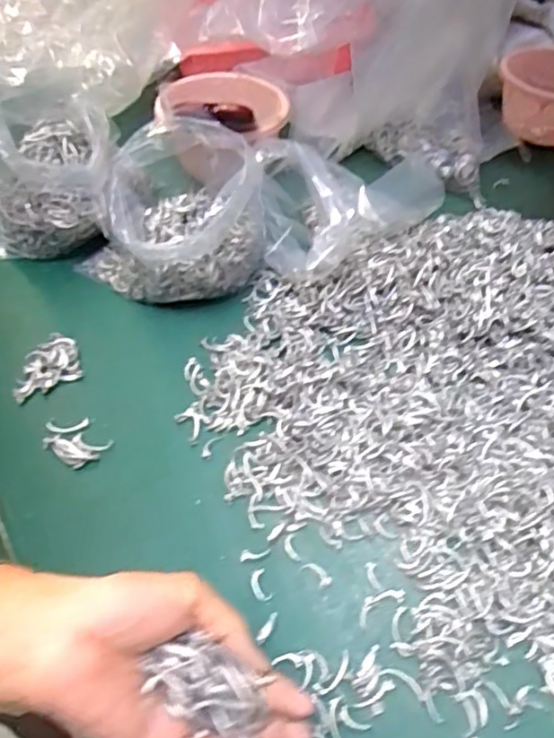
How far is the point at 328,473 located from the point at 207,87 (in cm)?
46.6

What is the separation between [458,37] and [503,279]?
1.024 feet

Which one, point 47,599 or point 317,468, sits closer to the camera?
point 47,599

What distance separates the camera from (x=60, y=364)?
0.560m

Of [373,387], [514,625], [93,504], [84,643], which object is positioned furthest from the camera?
[373,387]

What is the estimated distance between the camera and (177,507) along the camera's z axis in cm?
48.3

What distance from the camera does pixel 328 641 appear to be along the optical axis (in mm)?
422

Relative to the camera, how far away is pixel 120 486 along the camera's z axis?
1.623 feet

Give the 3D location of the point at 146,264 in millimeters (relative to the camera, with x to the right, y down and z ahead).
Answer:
(-113, -94, 559)

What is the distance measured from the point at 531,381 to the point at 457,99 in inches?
17.67

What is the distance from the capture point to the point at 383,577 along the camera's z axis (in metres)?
0.446

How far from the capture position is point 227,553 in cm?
45.8

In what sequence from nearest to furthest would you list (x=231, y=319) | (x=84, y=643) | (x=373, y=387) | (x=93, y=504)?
1. (x=84, y=643)
2. (x=93, y=504)
3. (x=373, y=387)
4. (x=231, y=319)

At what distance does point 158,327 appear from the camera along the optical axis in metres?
0.600

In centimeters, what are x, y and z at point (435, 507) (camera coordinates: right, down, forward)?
(11.9, 10.0, 47.1)

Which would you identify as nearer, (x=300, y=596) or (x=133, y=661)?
(x=133, y=661)

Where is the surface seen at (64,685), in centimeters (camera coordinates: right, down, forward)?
(-9.0, 13.5, 29.9)

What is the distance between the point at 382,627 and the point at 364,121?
585 mm

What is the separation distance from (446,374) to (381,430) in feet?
0.319

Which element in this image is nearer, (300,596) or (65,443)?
(300,596)

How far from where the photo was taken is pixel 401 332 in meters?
0.583

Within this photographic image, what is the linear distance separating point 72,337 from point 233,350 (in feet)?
0.470

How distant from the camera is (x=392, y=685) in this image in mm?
404
